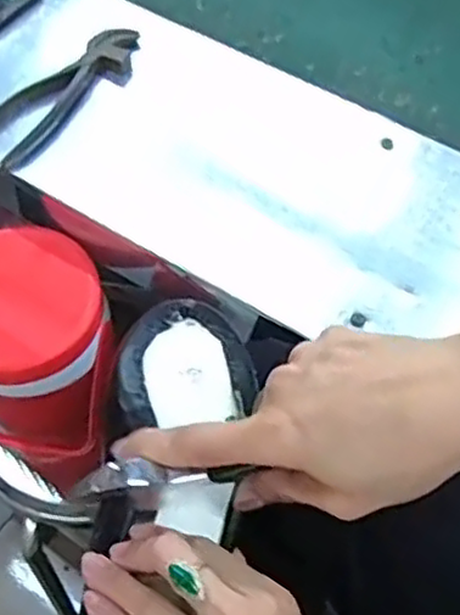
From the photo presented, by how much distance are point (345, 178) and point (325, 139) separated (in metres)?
0.05

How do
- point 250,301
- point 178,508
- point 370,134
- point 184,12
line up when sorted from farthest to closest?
point 184,12, point 370,134, point 250,301, point 178,508

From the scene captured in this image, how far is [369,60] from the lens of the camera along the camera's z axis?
2.587 feet

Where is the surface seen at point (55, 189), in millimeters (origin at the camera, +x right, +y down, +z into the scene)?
(-148, -99, 660)

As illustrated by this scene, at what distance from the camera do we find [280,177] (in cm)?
65.9

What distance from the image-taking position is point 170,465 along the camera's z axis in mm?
336

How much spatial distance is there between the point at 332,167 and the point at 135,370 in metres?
0.32

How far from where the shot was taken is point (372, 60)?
791 millimetres

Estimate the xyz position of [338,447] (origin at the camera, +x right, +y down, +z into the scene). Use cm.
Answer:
(4.2, 5.5, 29.8)

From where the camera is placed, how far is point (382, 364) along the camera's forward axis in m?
0.31

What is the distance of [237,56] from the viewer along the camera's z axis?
748mm

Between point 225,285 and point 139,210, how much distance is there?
0.10 m

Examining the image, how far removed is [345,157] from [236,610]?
1.520 feet

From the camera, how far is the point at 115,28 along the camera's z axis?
0.76m

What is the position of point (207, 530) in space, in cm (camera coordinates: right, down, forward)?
(-1.1, 11.2, 37.7)

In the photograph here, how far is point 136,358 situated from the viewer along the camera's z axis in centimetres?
43.5

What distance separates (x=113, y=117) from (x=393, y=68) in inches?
11.03

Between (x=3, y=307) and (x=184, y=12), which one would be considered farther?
(x=184, y=12)

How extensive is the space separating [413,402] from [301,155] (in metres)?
0.41

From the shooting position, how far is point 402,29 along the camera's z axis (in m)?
0.80

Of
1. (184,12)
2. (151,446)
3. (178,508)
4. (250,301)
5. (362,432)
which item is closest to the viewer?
(362,432)

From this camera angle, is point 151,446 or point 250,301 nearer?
point 151,446
